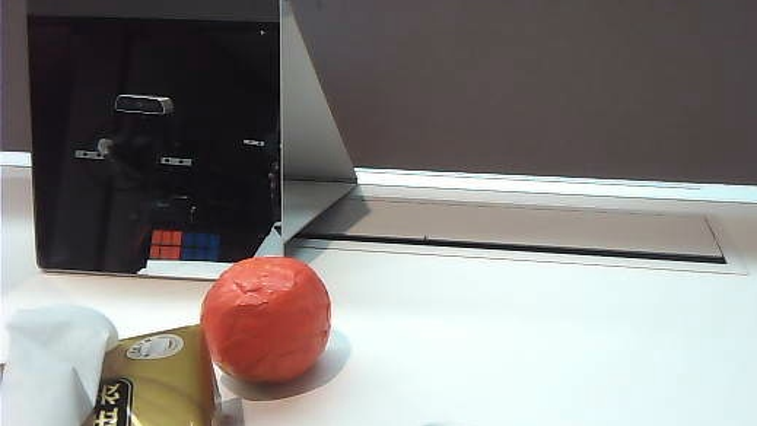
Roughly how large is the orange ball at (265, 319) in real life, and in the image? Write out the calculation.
True size ≈ 6.9 cm
Edge pixels: (202, 319), (328, 319)
Size in the image = 328 - 202 = 126 px
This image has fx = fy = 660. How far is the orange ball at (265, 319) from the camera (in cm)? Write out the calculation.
Depth = focal length * true size / size in the image = 660 * 6.9 / 126 = 36.1 cm
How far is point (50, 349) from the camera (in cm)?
26.4
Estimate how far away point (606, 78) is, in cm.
62.3
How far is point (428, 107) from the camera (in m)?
0.653
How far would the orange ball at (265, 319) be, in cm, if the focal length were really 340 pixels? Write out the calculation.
Depth = focal length * true size / size in the image = 340 * 6.9 / 126 = 18.6 cm
